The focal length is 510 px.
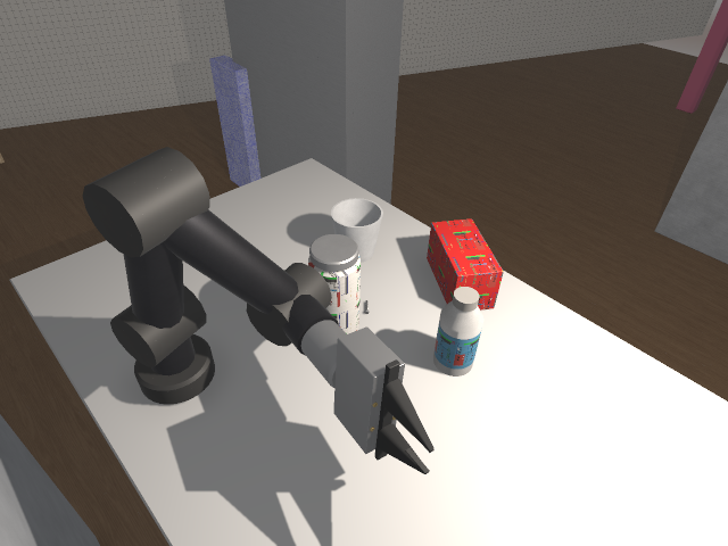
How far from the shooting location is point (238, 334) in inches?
27.89

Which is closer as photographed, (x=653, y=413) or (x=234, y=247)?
(x=234, y=247)

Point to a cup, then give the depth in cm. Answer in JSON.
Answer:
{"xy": [358, 216], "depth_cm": 84.8}

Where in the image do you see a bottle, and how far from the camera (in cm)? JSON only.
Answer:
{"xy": [458, 333], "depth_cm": 60.9}

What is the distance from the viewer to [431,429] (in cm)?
60.2

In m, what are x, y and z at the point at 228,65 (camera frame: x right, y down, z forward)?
(-0.555, -0.848, 2.075)

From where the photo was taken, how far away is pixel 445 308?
0.625 metres

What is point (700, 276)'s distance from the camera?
2.029 meters

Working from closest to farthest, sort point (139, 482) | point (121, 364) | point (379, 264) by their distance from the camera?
point (139, 482)
point (121, 364)
point (379, 264)

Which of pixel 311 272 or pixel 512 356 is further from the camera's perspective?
pixel 512 356

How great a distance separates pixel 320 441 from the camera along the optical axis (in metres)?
0.586

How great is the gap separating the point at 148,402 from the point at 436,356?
0.364 m

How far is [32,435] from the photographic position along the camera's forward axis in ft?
4.744

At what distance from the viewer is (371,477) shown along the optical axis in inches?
21.87

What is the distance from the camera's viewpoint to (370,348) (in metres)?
0.478

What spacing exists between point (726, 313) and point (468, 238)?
1.632 meters

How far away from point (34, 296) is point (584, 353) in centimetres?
79.9

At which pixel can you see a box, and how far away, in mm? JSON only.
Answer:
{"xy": [463, 261], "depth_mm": 724}

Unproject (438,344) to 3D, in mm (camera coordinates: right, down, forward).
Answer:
(95, 91, 647)

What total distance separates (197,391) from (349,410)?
8.76 inches

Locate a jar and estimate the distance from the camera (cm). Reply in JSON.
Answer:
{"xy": [339, 276], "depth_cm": 61.8}
